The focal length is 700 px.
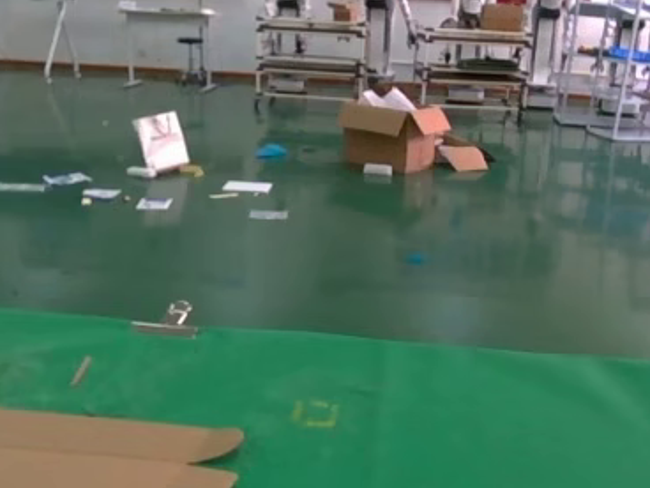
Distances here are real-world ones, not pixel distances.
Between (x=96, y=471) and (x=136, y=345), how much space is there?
221 mm

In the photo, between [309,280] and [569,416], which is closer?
[569,416]

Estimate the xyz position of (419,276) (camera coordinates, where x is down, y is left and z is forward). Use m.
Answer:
(0.141, -0.416, 3.010)

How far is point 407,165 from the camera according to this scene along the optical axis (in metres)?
4.42

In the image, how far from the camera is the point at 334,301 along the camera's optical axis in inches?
107.78

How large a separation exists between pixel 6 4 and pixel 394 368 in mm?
8928

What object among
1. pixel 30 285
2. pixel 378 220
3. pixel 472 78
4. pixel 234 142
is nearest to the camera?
pixel 30 285

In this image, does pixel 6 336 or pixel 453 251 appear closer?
pixel 6 336

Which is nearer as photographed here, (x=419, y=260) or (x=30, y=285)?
(x=30, y=285)

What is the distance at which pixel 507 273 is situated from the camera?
3110mm

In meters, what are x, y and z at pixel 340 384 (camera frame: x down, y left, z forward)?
(0.138, -0.016, 0.690)

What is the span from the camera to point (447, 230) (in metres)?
3.61

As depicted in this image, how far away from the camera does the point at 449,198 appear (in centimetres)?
413.5

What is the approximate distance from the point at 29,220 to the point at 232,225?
95.7 centimetres

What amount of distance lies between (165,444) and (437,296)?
91.64 inches

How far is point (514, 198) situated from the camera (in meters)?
4.20

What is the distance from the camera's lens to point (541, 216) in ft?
12.88

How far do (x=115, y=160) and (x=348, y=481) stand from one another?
4.28m

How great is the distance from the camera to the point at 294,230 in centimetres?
348.5

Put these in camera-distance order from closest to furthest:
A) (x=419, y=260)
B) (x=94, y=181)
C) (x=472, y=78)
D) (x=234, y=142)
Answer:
(x=419, y=260) < (x=94, y=181) < (x=234, y=142) < (x=472, y=78)

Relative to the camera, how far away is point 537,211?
3.99m

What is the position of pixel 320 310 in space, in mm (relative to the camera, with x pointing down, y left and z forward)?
(250, 11, 2664)

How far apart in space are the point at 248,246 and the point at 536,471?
107.85 inches
